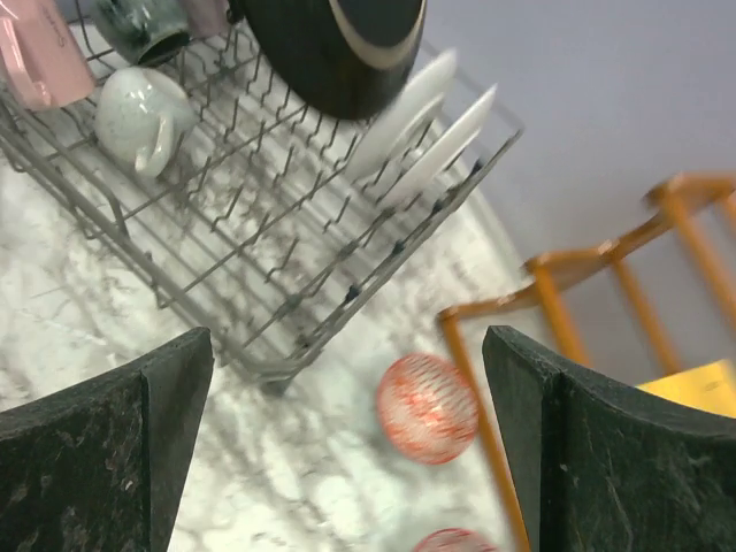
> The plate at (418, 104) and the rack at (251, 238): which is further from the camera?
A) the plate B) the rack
B
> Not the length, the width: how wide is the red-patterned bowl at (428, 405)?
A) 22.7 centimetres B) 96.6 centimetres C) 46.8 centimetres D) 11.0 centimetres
D
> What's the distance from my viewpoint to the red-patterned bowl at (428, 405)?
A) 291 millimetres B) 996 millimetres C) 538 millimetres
C
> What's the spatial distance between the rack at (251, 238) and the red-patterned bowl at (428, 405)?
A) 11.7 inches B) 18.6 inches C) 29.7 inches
A
